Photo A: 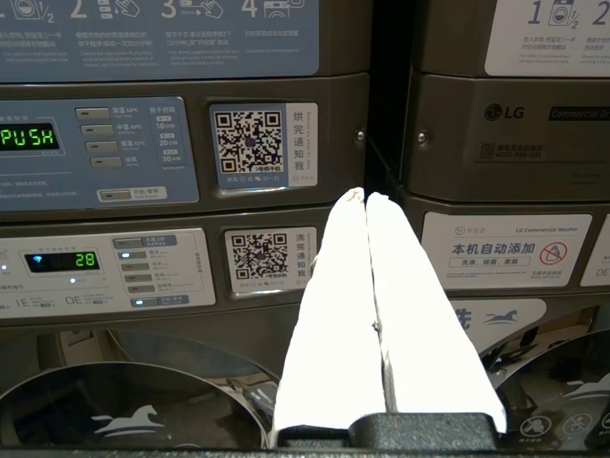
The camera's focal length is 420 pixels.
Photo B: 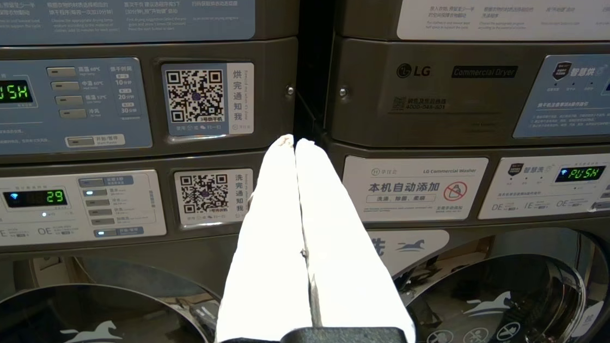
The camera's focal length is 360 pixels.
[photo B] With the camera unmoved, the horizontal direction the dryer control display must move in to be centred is left.
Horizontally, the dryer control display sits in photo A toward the left.
